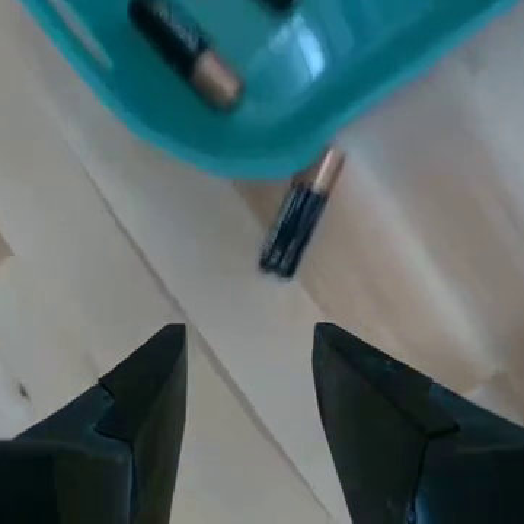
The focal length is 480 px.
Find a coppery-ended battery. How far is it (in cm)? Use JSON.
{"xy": [172, 31], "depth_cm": 16.2}
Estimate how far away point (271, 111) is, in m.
0.169
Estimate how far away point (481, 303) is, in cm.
17.6
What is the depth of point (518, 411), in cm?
17.9
